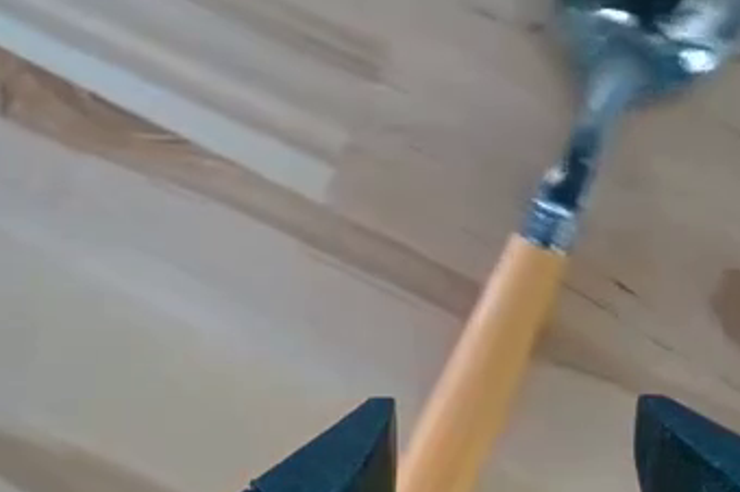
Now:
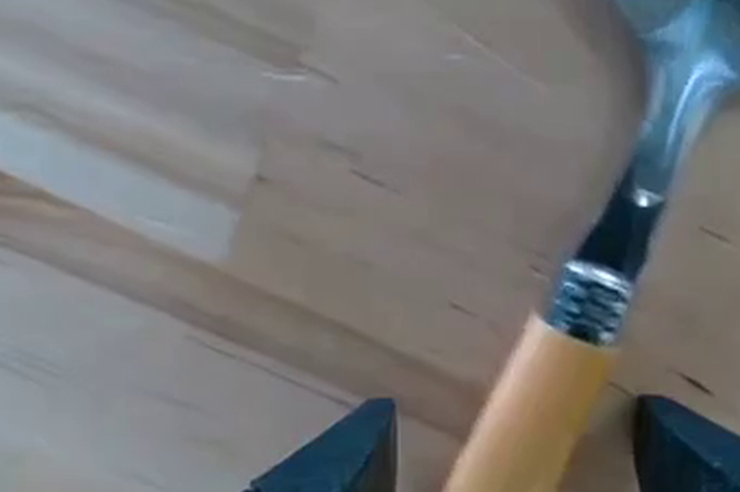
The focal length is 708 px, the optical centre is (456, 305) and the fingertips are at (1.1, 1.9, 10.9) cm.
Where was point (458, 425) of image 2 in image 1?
[463, 309]
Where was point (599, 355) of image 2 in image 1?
[556, 261]
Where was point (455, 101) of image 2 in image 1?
[471, 102]
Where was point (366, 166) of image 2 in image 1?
[416, 141]
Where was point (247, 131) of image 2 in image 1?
[343, 118]
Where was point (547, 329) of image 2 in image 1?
[522, 242]
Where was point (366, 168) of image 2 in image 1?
[418, 144]
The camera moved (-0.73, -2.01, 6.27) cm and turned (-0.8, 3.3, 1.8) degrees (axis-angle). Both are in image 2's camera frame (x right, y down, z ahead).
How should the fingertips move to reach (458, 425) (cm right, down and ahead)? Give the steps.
Same point in image 1: (463, 309)
Lens distortion: small
Without the rotation = (463, 309) rotated by (0.8, -3.3, -1.8) degrees = (422, 300)
Shift in y = 300 - 425 = -125 px
Pixels from centre = 300 - 305 = -5 px
Depth = (focal length · move down - pixels from centre · move ahead) / shift = (708 · (-2.01) - (-5) · 6.27) / (-125) = (-1423.08 - (-31.35)) / (-125) = -1391.73 / (-125) = 11.1 cm
Right of the camera = (x - centre x) · depth / focal length = (458 - 456) · 11.1 / 708 = 0.0 cm
Down from the camera = (y - centre y) · depth / focal length = (425 - 305) · 11.1 / 708 = 1.9 cm
From the fingertips = (right, down, depth) - fingertips = (0.0, 1.9, 11.1) - (1.1, 1.9, 10.9) = (-1.1, 0.0, 0.2) cm
Is that point where the fingertips would close? yes
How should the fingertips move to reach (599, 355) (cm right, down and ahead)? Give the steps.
Same point in image 1: (556, 261)
Lens distortion: small
Without the rotation = (556, 261) rotated by (0.8, -3.3, -1.8) degrees = (513, 249)
Shift in y = 249 - 355 = -106 px
Pixels from centre = 249 - 305 = -56 px
Depth = (focal length · move down - pixels from centre · move ahead) / shift = (708 · (-2.01) - (-56) · 6.27) / (-106) = (-1423.08 - (-351.12)) / (-106) = -1071.96 / (-106) = 10.1 cm
Right of the camera = (x - centre x) · depth / focal length = (599 - 456) · 10.1 / 708 = 2.0 cm
Down from the camera = (y - centre y) · depth / focal length = (355 - 305) · 10.1 / 708 = 0.7 cm
From the fingertips = (right, down, depth) - fingertips = (2.0, 0.7, 10.1) - (1.1, 1.9, 10.9) = (0.9, -1.2, -0.8) cm
Is that point where the fingertips would close? maybe
